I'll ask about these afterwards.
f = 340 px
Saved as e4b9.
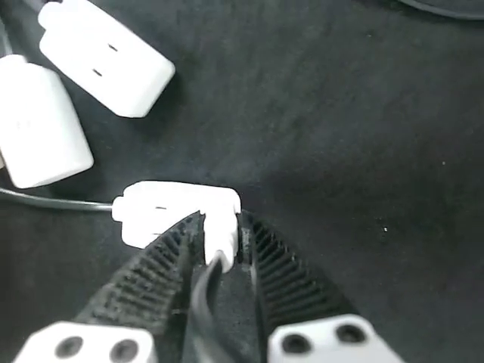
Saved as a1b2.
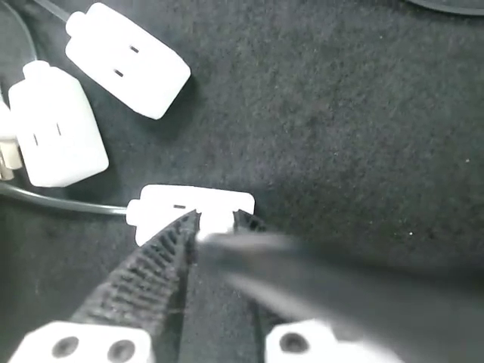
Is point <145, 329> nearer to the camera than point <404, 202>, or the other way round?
Point <145, 329>, by the look of it.
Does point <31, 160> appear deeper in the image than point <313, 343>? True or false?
true
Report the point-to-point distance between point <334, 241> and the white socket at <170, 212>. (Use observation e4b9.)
roughly 3.1 in
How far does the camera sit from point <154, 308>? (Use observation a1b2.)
It's about 3.3 in away.
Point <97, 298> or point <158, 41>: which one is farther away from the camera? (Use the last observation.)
It would be point <158, 41>.
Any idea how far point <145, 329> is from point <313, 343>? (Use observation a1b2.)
That's roughly 1.5 in.
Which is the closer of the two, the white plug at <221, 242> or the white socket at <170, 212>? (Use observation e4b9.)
I'd say the white plug.
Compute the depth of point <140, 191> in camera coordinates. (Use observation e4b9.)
Looks like 6.2 in.
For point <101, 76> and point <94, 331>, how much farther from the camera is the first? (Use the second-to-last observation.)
Something like 2.6 in.
